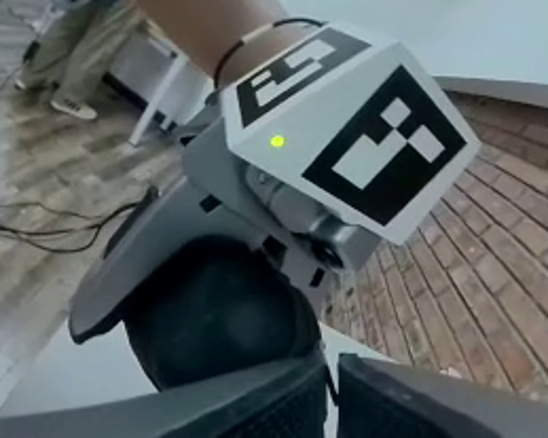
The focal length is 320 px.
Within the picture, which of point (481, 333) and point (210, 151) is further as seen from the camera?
point (481, 333)

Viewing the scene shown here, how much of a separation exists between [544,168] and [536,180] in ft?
0.131

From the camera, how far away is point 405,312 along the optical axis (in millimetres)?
765

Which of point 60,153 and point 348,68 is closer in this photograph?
point 348,68

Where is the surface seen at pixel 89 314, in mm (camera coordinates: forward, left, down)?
(137, 83, 43)

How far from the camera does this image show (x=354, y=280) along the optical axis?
108.9 centimetres

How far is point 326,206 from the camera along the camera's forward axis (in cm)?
11.6

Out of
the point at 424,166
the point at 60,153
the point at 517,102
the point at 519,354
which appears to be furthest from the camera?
the point at 60,153

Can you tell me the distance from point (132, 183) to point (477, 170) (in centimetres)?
185.5

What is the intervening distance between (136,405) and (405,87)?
0.122m

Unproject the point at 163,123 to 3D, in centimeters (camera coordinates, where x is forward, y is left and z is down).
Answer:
(255.5, 91.5, -76.4)

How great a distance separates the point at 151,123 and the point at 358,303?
234.5cm

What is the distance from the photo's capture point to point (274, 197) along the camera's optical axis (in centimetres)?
12.7

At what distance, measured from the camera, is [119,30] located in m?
2.097

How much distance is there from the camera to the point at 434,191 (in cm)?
12.0

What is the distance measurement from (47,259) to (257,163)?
5.042ft

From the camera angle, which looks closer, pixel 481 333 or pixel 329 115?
pixel 329 115

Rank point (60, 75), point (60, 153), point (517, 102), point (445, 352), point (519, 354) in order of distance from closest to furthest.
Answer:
point (519, 354) → point (445, 352) → point (517, 102) → point (60, 153) → point (60, 75)

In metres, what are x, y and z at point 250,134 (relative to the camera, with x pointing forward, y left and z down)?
(0.097, 0.008, -0.026)

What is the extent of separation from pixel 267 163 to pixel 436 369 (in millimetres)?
660

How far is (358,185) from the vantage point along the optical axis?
0.370ft

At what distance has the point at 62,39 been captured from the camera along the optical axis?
211.8 cm

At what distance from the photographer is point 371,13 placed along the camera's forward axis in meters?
2.026
